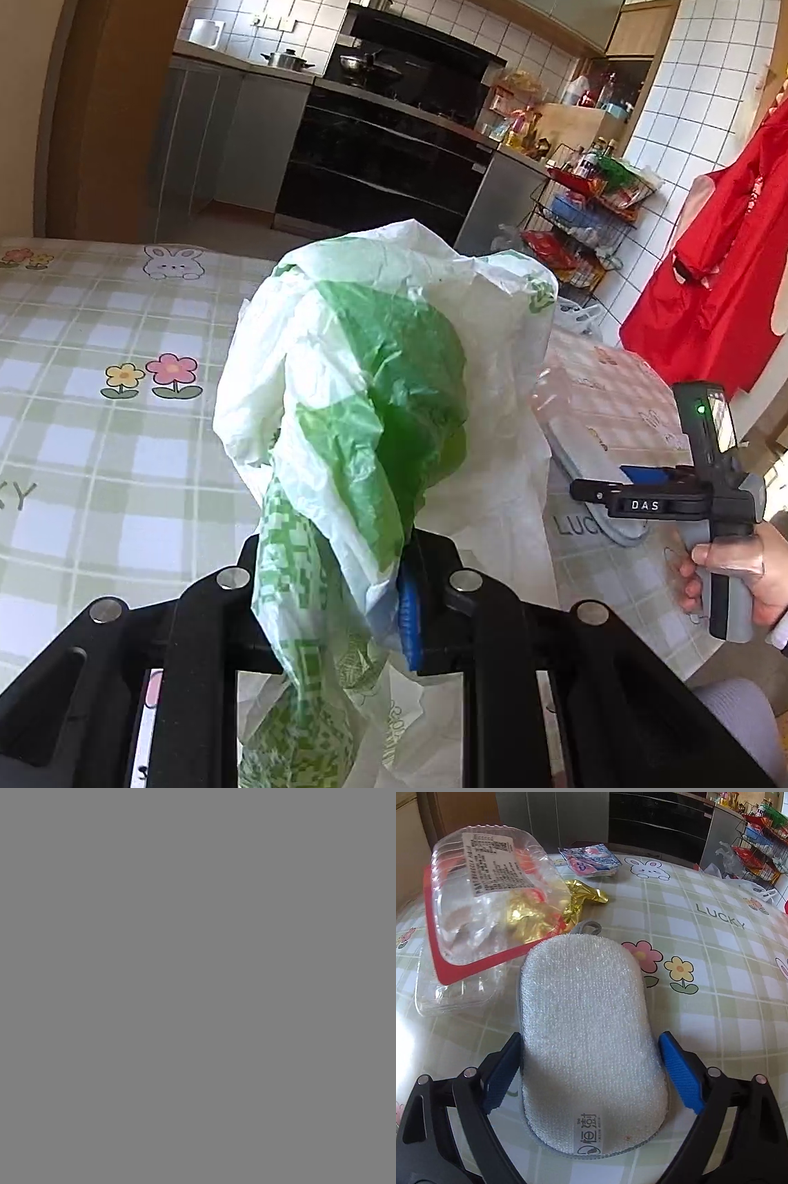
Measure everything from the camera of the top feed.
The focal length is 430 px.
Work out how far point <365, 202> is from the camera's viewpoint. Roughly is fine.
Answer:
Roughly 191cm.
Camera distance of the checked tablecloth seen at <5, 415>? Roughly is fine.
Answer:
I'd say 20cm.
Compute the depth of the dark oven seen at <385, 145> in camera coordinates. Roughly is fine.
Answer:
Roughly 174cm from the viewpoint.
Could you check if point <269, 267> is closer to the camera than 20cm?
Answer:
No.
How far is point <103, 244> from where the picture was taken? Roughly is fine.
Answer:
It's roughly 40cm from the lens.
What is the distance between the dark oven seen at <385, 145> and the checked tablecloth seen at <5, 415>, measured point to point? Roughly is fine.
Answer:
The distance is about 195cm.
